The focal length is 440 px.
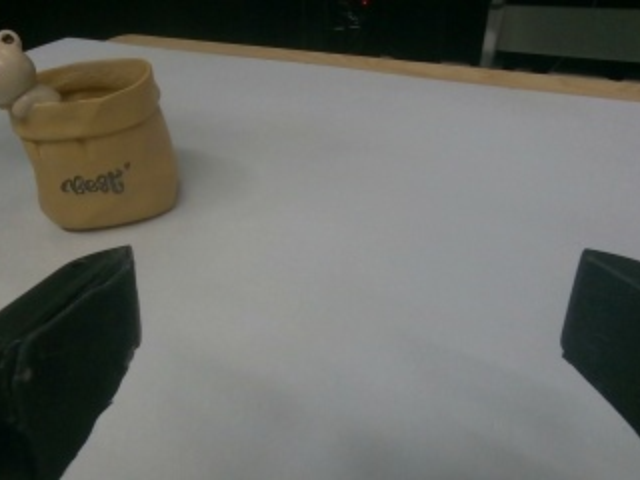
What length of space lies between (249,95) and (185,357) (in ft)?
0.932

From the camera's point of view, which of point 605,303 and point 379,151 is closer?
point 605,303

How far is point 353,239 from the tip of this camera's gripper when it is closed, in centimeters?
12.2

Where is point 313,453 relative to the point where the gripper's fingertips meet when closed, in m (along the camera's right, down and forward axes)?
(-0.007, 0.067, 0.036)

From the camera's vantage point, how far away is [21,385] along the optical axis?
5.5 centimetres

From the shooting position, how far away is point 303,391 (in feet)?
0.548

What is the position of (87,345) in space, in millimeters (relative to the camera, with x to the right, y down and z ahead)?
(-37, 17, 68)

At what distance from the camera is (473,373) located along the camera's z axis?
0.170m

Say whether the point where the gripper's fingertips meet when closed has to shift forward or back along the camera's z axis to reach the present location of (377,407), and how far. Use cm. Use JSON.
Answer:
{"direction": "forward", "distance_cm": 4.8}

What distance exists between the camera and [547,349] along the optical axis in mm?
176

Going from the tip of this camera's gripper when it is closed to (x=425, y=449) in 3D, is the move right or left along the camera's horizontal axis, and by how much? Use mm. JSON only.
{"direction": "right", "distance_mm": 31}

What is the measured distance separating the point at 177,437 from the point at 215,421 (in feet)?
0.047

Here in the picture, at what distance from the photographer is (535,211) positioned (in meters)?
0.243

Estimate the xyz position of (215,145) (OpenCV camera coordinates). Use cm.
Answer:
(-8.0, -7.2, 32.6)

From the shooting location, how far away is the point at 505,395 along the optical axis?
0.162 m

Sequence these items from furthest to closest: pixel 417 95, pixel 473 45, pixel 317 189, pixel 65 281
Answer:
pixel 473 45
pixel 417 95
pixel 317 189
pixel 65 281

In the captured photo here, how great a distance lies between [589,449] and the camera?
146mm

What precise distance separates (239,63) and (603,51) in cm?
151.9

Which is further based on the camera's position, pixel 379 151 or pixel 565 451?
pixel 379 151

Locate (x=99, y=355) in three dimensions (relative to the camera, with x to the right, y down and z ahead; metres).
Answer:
(-0.037, 0.019, 0.071)

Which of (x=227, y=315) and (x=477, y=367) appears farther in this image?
(x=227, y=315)

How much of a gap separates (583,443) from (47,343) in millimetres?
163

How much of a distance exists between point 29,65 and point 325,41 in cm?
168.7

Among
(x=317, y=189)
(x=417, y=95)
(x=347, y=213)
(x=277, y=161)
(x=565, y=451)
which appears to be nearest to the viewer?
(x=565, y=451)

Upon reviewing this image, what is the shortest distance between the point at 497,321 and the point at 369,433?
0.075 metres

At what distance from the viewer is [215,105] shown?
384 millimetres

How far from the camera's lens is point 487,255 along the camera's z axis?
219 millimetres
